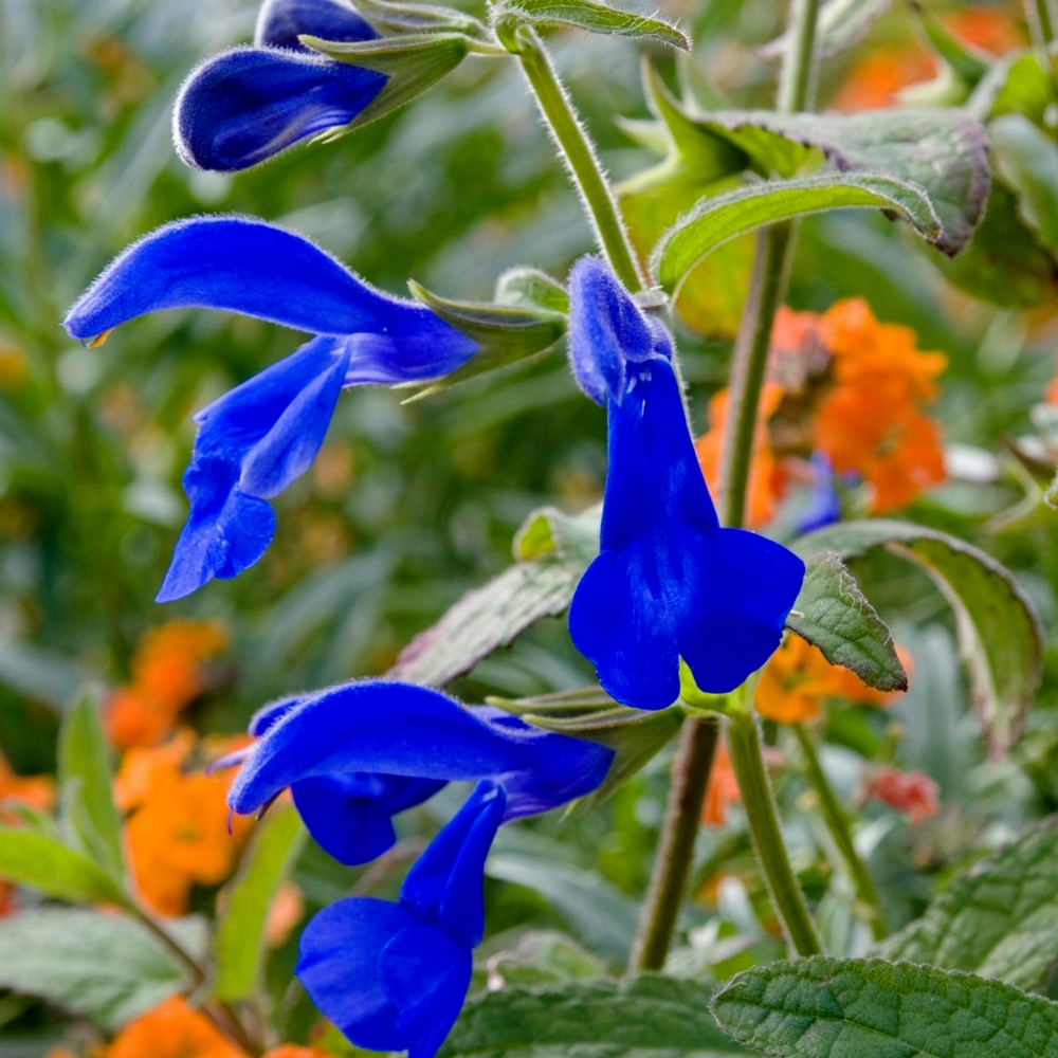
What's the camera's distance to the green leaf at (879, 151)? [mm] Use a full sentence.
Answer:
Judging by eye, the green leaf at (879, 151) is 244 mm from the camera.
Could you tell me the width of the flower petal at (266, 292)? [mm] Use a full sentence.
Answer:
The real width of the flower petal at (266, 292) is roughly 10 mm.
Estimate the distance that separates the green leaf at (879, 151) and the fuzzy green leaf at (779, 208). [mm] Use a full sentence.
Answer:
The distance separating the green leaf at (879, 151) and the fuzzy green leaf at (779, 208) is roughly 27 mm.
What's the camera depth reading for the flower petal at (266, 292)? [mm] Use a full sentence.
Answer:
Judging by eye, the flower petal at (266, 292) is 235 mm from the camera.
